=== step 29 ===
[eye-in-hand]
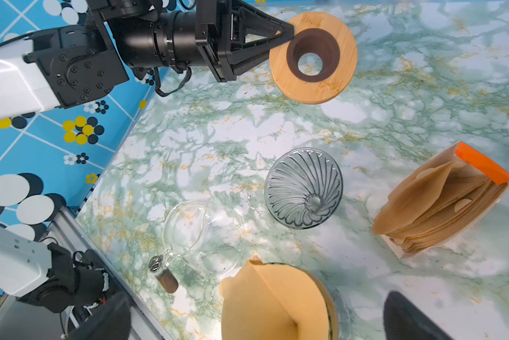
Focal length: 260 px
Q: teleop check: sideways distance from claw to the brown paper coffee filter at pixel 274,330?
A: Close to 0.7 inches to the right.
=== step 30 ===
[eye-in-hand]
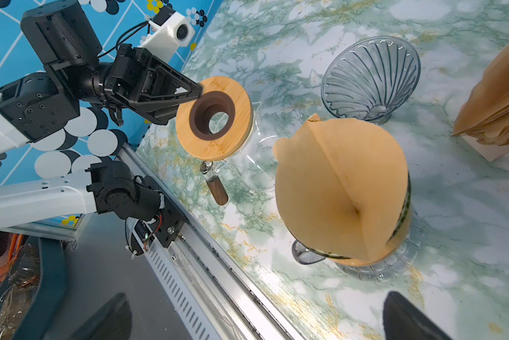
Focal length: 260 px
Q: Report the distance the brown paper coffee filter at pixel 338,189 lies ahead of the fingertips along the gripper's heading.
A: Estimated 5.3 inches.
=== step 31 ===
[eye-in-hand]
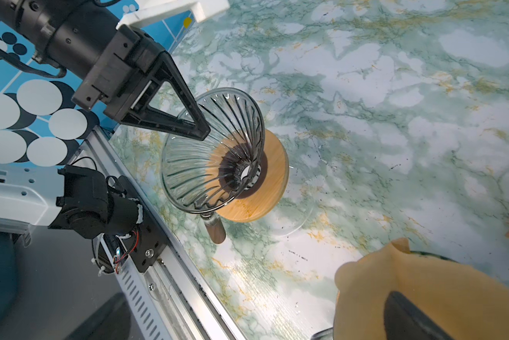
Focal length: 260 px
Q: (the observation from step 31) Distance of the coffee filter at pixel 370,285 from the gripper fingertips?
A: Around 3.5 inches to the coffee filter at pixel 370,285.
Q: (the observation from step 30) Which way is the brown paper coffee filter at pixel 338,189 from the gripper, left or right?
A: Right, that's it.
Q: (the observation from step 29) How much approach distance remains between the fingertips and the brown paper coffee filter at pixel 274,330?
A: Around 3.7 inches to go.
